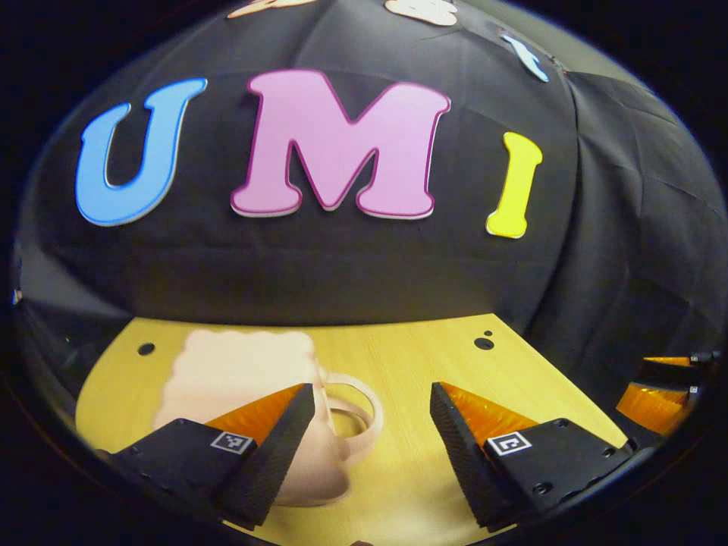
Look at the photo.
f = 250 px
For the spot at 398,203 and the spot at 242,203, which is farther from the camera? The spot at 398,203.
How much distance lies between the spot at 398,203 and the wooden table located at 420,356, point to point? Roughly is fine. 39 centimeters.
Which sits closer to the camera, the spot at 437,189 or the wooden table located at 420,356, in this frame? The spot at 437,189.
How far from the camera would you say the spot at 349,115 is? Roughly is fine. 30 centimeters.
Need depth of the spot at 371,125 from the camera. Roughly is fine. 32 centimeters.
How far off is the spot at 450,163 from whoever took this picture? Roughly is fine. 38 centimeters.
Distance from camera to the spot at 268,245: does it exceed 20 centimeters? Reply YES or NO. YES.
